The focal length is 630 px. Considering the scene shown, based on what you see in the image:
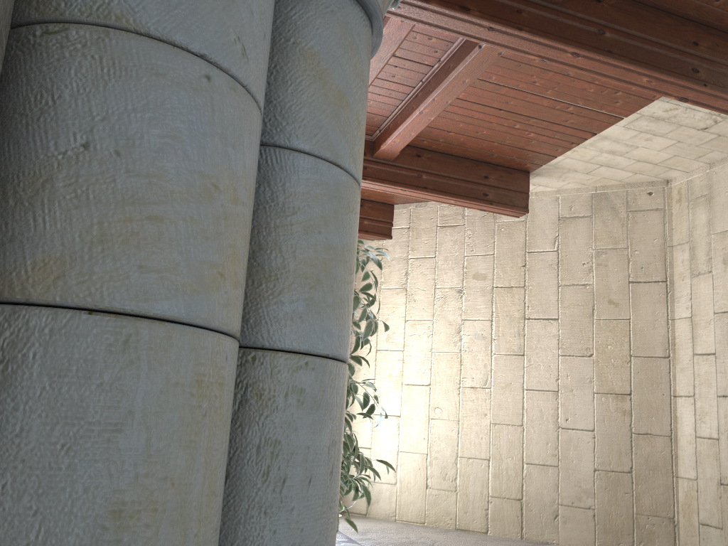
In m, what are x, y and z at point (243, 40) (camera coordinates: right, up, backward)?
(-0.11, 0.24, -0.59)

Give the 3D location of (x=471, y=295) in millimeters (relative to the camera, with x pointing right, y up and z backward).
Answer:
(1094, 71, -6399)

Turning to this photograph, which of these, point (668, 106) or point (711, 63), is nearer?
point (711, 63)

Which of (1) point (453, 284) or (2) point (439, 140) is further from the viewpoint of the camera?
(1) point (453, 284)

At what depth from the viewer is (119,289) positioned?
0.48 meters

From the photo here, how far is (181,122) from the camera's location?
0.53m

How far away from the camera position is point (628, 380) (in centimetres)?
563

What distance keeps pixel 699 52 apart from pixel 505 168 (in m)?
2.28

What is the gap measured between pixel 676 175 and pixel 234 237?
19.7 feet

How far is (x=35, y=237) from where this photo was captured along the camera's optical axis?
0.47 meters

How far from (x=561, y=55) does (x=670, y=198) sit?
10.0ft

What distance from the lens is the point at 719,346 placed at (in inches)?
201

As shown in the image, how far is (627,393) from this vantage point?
5616mm

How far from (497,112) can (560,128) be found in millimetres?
568

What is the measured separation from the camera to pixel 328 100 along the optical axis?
758 mm

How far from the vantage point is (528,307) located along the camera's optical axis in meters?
6.13

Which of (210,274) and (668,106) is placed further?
(668,106)

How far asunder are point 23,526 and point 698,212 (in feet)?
19.7

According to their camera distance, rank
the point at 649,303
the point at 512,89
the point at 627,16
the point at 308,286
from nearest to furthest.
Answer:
the point at 308,286 < the point at 627,16 < the point at 512,89 < the point at 649,303

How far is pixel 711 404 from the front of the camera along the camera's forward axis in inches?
201

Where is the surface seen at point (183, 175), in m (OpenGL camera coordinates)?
(-0.15, 0.11, -0.52)

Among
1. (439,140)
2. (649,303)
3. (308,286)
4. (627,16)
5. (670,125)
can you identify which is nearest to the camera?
(308,286)

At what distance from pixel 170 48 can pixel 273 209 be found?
22 cm
